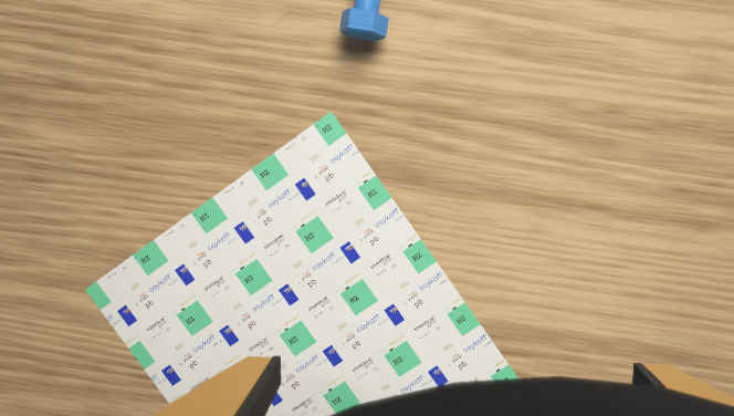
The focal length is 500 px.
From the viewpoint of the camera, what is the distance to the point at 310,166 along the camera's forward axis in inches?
12.89

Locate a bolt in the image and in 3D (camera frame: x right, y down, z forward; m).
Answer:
(366, 4), at (0.000, -0.120, 0.290)

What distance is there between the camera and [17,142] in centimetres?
34.9

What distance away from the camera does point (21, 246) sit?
0.359m

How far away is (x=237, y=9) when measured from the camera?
12.58 inches

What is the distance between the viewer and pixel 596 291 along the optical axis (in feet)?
1.037

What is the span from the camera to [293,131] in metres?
0.326

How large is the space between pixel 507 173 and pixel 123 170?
25.4cm

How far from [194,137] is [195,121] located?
0.011 meters

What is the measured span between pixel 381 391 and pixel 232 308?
115 mm

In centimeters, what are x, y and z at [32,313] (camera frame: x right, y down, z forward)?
(-23.1, 7.3, 36.5)

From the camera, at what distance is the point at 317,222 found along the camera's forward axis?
0.332m

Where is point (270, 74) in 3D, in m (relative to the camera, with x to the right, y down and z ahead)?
(-0.062, -0.086, 0.323)

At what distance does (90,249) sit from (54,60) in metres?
0.128

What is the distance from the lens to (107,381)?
36.5 cm
